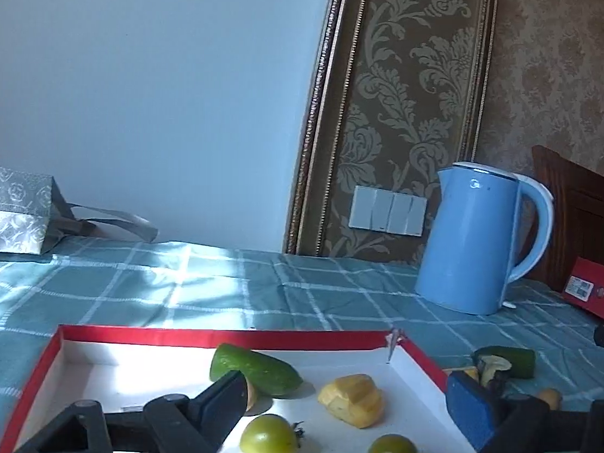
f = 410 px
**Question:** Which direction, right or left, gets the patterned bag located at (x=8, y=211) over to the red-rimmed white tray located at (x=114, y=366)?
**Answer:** right

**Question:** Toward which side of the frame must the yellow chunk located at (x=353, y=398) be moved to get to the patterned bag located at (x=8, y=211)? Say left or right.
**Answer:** left

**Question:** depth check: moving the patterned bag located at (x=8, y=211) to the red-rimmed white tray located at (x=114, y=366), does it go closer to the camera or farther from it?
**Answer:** closer

